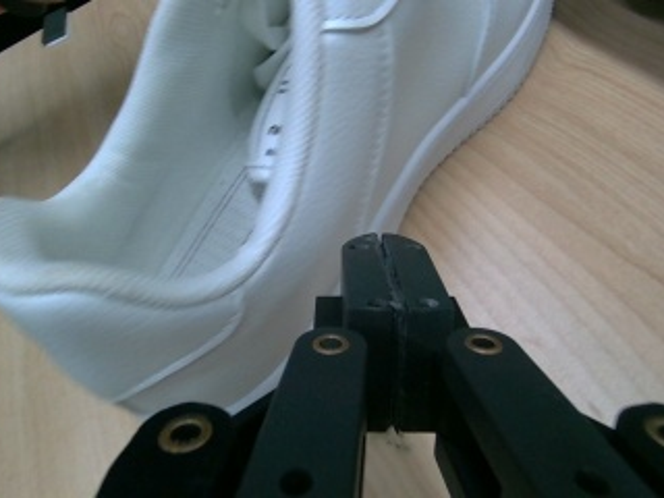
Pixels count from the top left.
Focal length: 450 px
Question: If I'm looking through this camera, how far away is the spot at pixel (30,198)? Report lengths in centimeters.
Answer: 26.5

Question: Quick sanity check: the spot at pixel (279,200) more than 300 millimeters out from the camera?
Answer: no

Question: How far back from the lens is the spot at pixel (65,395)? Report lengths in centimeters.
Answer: 18.9

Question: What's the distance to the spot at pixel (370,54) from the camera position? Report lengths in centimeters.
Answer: 13.5

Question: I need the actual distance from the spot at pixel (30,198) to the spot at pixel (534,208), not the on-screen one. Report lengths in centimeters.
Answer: 27.0

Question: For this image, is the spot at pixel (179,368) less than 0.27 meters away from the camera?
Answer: yes

